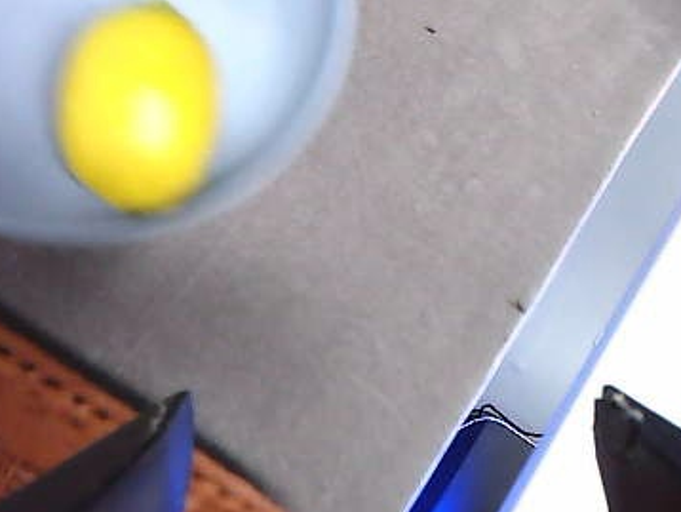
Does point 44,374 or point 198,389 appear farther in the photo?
point 198,389

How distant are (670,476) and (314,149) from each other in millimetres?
357

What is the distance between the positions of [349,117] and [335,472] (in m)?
0.181

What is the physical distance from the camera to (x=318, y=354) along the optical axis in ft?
1.355

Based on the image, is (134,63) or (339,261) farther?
(339,261)

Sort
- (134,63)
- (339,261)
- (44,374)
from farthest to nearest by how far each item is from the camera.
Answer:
(339,261) > (44,374) > (134,63)

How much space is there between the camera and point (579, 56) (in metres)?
0.486

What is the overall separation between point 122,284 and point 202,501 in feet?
0.397

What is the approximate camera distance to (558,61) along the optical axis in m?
0.482

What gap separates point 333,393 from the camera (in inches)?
16.09

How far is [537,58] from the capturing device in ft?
1.579

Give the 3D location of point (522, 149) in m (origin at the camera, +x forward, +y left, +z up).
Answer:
(0.463, -0.099, 0.058)

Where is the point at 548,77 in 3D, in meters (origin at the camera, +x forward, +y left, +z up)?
(0.479, -0.117, 0.101)

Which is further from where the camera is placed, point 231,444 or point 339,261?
point 339,261

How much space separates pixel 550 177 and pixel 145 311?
0.221 metres

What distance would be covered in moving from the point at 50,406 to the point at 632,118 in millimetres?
337

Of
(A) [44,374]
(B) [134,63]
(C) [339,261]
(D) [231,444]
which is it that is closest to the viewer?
(B) [134,63]

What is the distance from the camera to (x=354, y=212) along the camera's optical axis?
1.434 feet

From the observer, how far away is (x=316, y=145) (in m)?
0.445

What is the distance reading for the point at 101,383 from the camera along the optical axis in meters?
0.395

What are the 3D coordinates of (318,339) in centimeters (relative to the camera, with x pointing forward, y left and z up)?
(41.5, 1.0, -4.0)

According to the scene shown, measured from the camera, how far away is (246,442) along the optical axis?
0.396 metres

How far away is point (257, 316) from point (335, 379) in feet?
0.156
